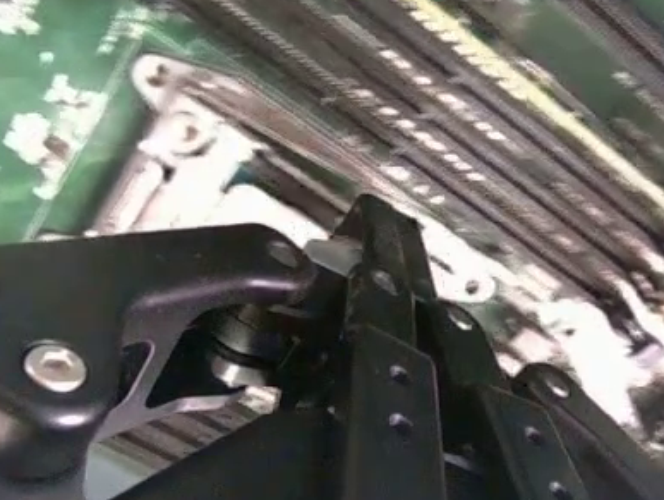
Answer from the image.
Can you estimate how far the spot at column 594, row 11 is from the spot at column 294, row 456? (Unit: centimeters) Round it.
~11 centimeters
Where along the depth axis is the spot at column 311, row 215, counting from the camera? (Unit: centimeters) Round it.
It's about 17 centimeters away.
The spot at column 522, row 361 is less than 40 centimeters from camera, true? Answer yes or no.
Yes
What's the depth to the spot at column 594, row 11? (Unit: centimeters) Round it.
I'd say 14 centimeters.
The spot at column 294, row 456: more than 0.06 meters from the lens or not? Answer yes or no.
Yes
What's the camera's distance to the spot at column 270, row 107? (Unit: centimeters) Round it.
I'd estimate 16 centimeters.
